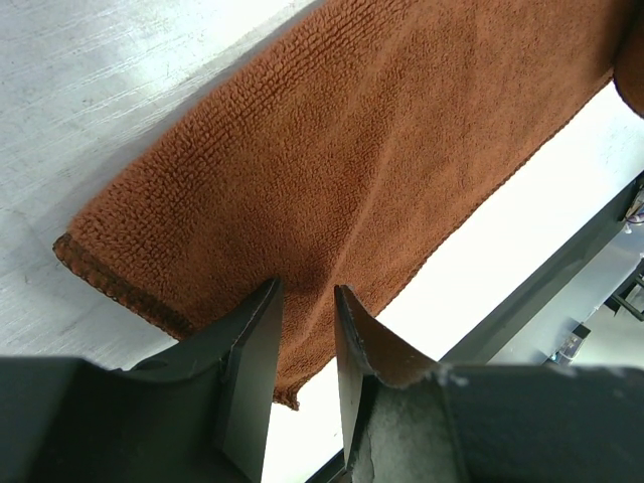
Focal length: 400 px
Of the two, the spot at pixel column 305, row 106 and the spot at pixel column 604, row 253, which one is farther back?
It's the spot at pixel column 604, row 253.
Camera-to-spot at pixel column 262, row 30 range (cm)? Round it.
10 centimeters from the camera.
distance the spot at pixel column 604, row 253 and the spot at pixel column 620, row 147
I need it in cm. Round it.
Approximately 29 centimeters.
